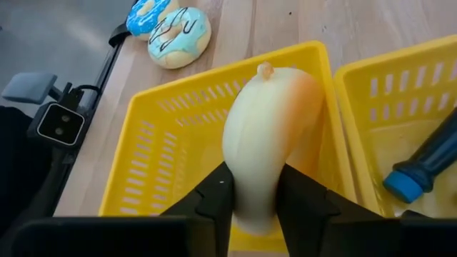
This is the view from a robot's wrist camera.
1. Need the closer of the cap and the donut at <181, 33> to the camera.
The cap
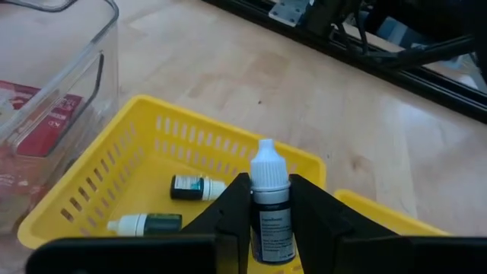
2. Need the closer of the small bottle at <192, 187> and the white cap at <269, 176> to the camera.
The white cap
